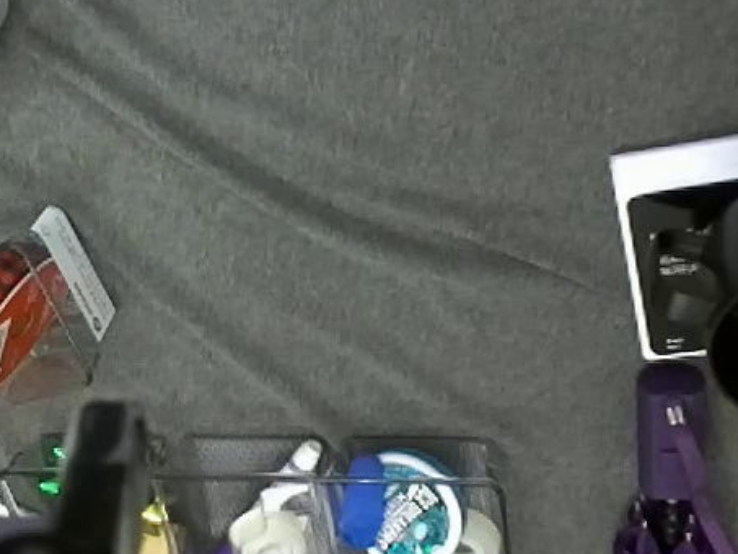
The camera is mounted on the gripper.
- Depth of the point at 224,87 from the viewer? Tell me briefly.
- The estimated depth of the point at 224,87 from the camera is 67.6 cm.
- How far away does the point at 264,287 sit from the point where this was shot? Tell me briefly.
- The point at 264,287 has a depth from the camera of 73.8 cm.
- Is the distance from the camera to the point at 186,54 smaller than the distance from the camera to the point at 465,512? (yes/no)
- yes
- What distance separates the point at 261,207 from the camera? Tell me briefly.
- In this image, the depth of the point at 261,207 is roughly 71.1 cm.
